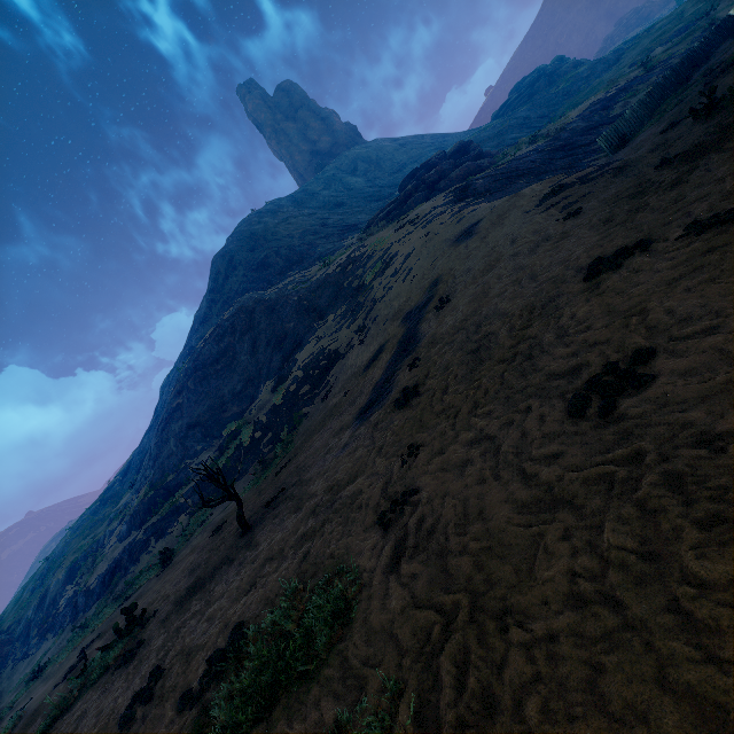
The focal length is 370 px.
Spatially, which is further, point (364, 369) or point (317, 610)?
point (364, 369)

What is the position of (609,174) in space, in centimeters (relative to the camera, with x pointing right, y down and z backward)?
(659, -522, -998)

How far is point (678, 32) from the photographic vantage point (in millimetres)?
35406

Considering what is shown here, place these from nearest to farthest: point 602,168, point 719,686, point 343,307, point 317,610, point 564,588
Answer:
1. point 719,686
2. point 564,588
3. point 317,610
4. point 602,168
5. point 343,307

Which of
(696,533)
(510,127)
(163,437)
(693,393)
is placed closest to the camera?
(696,533)

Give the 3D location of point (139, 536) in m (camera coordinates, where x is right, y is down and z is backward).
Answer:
(-12.88, 9.57, -20.77)

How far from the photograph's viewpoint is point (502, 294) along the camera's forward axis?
757cm

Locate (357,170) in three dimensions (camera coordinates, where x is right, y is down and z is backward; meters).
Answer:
(-1.77, -35.74, -66.69)

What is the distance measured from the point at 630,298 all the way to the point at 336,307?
18.5 m

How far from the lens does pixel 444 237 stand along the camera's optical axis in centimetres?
1495

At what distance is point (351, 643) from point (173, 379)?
46159mm

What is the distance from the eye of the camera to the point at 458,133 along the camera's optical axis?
73188 millimetres

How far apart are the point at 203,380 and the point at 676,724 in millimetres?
30452

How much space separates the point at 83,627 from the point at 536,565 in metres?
24.9

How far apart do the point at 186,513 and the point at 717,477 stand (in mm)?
21853

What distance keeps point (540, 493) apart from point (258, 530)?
6707 mm

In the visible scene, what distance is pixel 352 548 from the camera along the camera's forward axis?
3.84 meters

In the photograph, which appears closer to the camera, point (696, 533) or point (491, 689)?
point (696, 533)

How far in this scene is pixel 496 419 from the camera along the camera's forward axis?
151 inches

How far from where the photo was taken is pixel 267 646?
10.7 ft

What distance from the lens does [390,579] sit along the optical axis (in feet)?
9.59

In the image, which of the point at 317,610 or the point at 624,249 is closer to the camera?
the point at 317,610

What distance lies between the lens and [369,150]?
234 ft
